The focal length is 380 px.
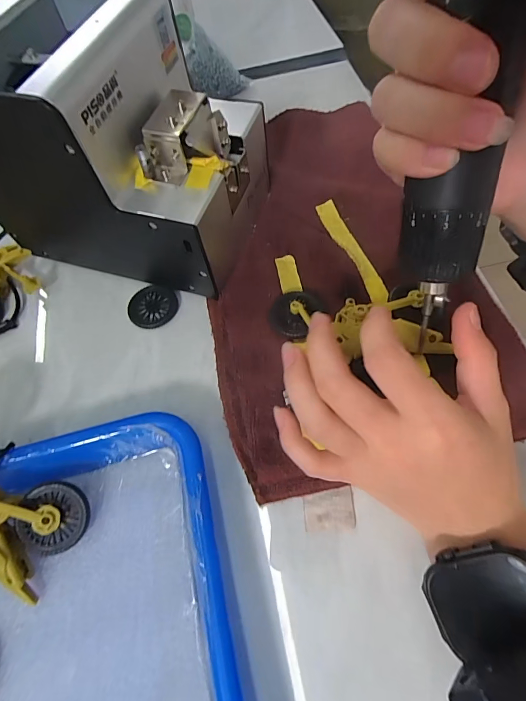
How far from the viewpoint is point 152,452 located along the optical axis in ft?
0.778

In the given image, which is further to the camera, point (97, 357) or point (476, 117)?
point (97, 357)

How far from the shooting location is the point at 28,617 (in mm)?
203

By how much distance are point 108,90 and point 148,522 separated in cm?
24.4

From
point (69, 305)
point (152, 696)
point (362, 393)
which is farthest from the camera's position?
point (69, 305)

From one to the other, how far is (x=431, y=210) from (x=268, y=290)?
0.493 ft

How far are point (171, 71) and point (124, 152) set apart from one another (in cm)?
6.7

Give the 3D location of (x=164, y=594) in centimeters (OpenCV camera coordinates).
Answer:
(-5.3, 13.2, 20.4)

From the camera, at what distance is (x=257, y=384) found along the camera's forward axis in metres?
0.252

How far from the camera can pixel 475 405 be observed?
0.178 metres

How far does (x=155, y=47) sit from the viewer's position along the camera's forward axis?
0.769 ft

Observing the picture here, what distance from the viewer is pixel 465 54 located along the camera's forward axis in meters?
0.119

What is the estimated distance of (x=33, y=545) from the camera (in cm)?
20.8

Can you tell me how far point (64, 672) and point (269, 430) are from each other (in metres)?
0.160

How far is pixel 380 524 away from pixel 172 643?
127 mm

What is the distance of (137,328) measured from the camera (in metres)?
0.289

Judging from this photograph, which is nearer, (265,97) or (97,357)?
(97,357)

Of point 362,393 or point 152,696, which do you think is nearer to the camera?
point 362,393

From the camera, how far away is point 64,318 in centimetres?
30.1

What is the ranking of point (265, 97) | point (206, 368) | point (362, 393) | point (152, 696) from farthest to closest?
point (265, 97) → point (206, 368) → point (152, 696) → point (362, 393)

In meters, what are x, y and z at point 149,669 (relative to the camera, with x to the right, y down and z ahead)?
(-0.057, 0.160, 0.190)

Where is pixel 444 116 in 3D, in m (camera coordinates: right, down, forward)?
(0.063, -0.080, 0.130)

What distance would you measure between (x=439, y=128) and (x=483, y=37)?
0.025 metres
